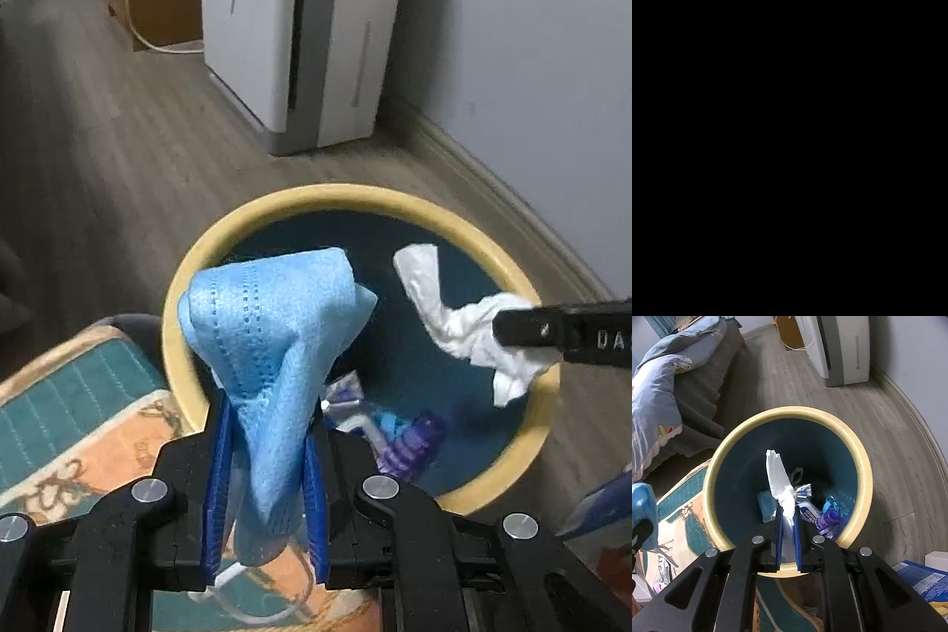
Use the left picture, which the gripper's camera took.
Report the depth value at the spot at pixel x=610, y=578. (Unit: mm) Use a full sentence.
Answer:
The camera is separated from the spot at pixel x=610, y=578 by 357 mm.
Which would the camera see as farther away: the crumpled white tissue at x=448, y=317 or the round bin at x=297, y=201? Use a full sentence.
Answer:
Between the crumpled white tissue at x=448, y=317 and the round bin at x=297, y=201, the more distant from the lens is the round bin.
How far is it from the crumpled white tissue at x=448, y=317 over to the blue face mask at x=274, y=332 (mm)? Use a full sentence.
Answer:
Taking depth into account, the crumpled white tissue at x=448, y=317 and the blue face mask at x=274, y=332 are 173 mm apart.
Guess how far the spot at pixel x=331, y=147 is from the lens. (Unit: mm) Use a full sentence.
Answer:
The range from the camera to the spot at pixel x=331, y=147 is 845 mm.
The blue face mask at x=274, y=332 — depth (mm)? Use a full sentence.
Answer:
The blue face mask at x=274, y=332 has a depth from the camera of 101 mm.
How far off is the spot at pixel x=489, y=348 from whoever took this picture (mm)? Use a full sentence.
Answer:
From where the picture was taken, the spot at pixel x=489, y=348 is about 232 mm away.
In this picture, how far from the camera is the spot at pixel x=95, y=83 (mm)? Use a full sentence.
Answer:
In this image, the depth of the spot at pixel x=95, y=83 is roughly 936 mm.
